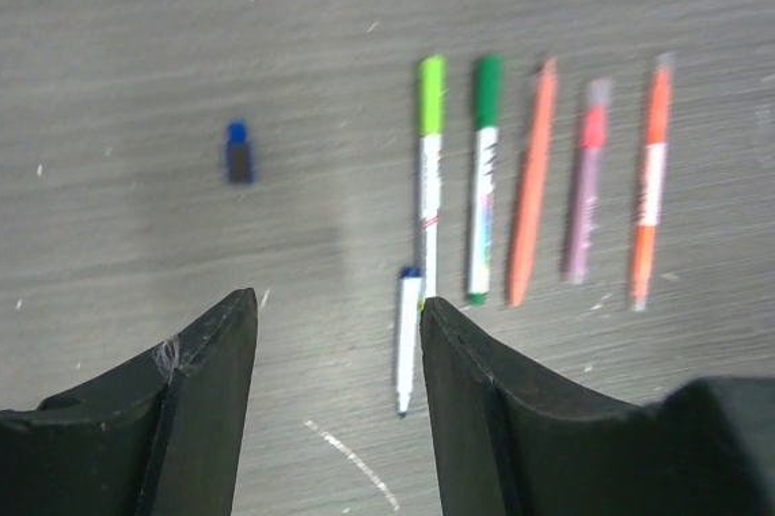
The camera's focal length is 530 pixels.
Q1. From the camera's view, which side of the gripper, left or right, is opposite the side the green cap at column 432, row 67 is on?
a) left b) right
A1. a

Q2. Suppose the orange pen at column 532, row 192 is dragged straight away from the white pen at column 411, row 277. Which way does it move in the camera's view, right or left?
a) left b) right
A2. b

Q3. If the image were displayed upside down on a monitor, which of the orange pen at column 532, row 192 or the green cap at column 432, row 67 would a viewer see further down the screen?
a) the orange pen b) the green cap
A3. b

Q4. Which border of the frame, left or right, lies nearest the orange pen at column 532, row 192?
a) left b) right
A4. b

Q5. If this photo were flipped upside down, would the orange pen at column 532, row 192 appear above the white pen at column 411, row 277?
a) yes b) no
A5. b

